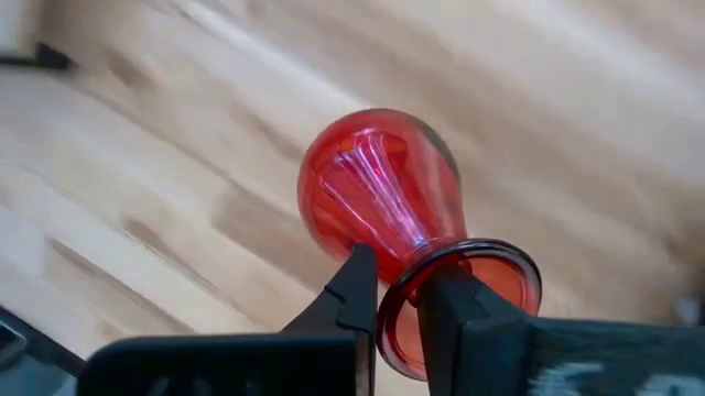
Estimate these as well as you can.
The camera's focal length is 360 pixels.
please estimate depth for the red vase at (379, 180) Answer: 11.6 cm
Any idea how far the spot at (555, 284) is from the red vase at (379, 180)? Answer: 17.3 cm
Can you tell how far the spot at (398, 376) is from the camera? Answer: 26.1 cm
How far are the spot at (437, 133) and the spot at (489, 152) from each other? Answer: 3.3 cm
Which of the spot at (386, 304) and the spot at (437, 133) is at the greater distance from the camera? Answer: The spot at (437, 133)
